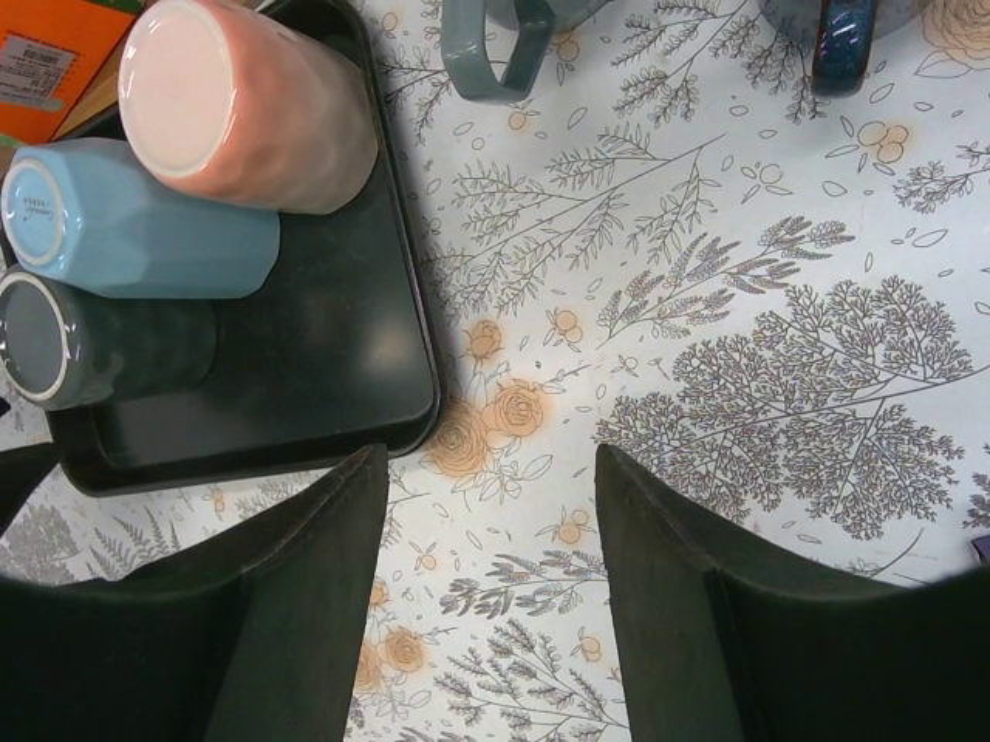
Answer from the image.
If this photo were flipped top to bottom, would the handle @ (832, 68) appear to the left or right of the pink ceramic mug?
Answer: Right
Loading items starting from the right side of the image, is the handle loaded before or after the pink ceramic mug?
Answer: Before
